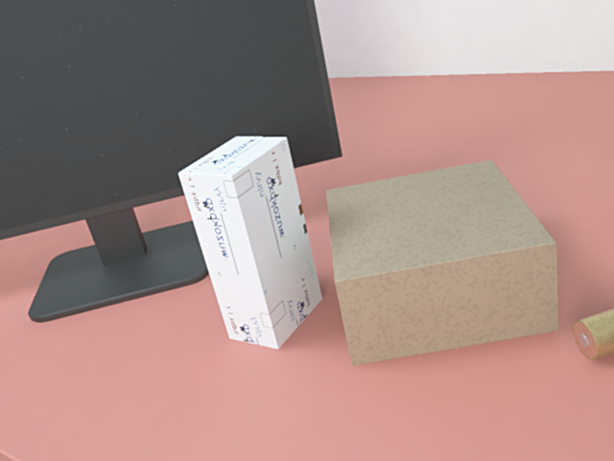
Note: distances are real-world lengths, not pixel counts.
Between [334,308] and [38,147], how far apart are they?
389mm

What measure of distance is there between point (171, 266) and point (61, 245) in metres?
0.24

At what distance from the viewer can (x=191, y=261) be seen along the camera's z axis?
0.79 meters

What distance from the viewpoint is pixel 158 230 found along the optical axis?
0.89 metres

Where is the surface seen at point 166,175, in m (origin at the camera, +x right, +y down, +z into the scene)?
(-0.171, -0.067, 0.777)

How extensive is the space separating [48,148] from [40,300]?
0.602 feet

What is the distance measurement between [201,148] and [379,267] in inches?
12.99

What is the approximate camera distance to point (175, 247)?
0.83 m

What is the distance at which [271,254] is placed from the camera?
58.8 centimetres

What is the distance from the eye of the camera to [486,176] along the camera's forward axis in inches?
25.58

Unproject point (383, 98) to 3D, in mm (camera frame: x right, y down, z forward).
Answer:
(155, -268, 1288)

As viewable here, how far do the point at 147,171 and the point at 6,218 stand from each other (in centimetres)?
17.6

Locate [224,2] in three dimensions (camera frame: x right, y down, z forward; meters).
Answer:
(-0.091, -0.252, 0.706)

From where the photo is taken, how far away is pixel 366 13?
1394 millimetres

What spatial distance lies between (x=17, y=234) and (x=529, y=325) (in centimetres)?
59.6

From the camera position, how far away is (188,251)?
0.82 m

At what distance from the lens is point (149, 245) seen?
85.5 centimetres

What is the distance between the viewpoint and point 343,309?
1.769 ft
